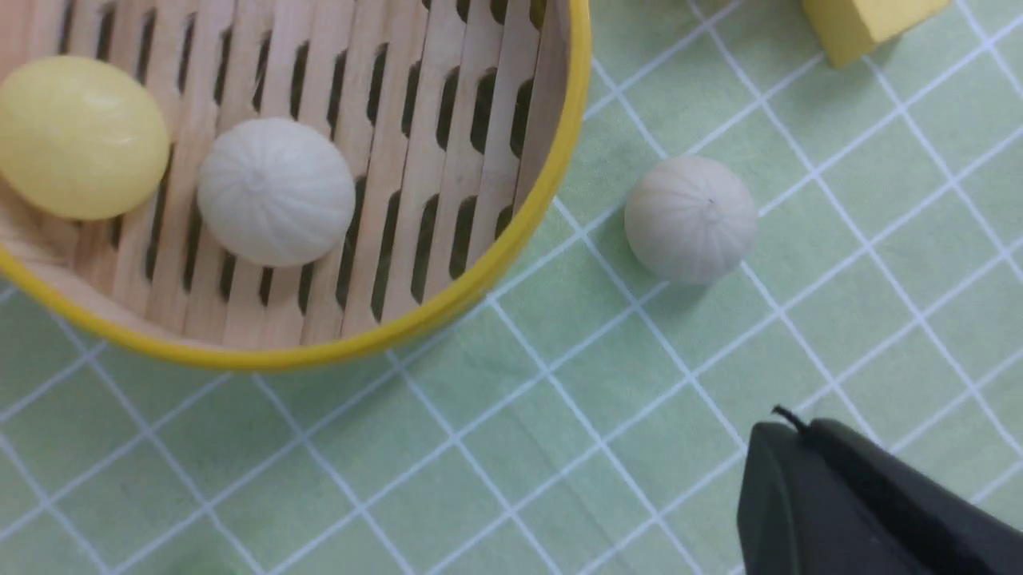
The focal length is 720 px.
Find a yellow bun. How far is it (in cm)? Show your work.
Pixel: (83, 126)
Opposite edges: (84, 58), (84, 220)
Size in pixels = 220 − 58 = 162 px
Real size ≈ 5.4 cm
Distance from the camera = focal length × real size ÷ size in pixels = 720 × 5.4 ÷ 162 = 24.0 cm
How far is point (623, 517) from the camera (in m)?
0.30
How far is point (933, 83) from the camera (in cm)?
31.2
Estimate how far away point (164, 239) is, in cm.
26.8
